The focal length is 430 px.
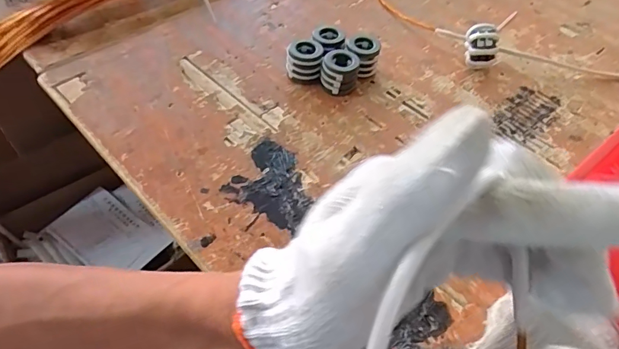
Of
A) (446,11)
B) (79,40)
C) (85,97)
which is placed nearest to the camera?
(85,97)

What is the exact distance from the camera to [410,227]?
142 mm

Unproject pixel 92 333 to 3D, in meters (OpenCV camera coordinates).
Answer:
(-0.112, 0.082, 0.223)

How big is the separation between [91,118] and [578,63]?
0.718 m

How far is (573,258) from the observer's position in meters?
0.162

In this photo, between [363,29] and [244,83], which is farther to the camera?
[363,29]

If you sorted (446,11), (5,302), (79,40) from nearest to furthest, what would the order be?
(5,302)
(79,40)
(446,11)

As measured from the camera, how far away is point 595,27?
2.498 ft

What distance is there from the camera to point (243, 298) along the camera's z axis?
191 mm

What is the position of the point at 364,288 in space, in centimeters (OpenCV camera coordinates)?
(1.9, 4.0, 15.1)

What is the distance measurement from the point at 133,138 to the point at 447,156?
18.28 inches

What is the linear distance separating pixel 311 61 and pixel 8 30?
0.460 m

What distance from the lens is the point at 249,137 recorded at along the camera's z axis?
1.736 feet

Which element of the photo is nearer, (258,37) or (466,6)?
(258,37)

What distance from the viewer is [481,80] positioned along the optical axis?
0.634 metres

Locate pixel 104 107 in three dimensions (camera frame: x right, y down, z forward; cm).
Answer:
(-25.9, -8.5, 54.5)

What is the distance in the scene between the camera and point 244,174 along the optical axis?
492 millimetres

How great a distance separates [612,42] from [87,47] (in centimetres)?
84.4

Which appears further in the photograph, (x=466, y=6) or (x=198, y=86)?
(x=466, y=6)

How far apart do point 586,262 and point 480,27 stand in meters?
0.538

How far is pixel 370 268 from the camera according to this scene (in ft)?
0.485

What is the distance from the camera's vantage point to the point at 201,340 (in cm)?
21.0

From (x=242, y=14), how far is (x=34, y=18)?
304 mm
